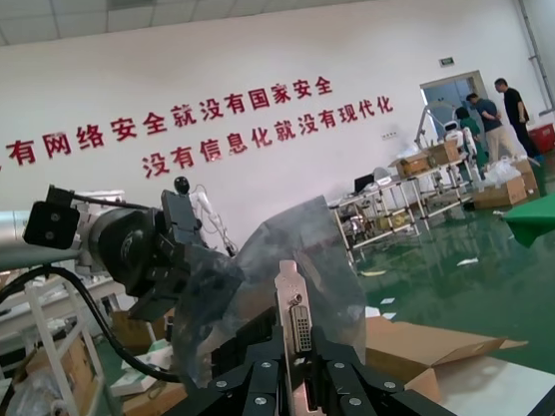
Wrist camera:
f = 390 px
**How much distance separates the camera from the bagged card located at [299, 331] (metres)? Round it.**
Depth: 0.16 m.

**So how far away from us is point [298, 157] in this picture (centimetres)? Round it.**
529 cm.

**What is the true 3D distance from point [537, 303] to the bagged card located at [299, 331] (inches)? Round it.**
It comes to 104 in.

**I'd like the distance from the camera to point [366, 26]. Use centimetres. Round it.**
578 cm, roughly.

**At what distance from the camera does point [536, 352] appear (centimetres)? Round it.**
It's about 185 cm away.

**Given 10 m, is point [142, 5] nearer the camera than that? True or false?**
True

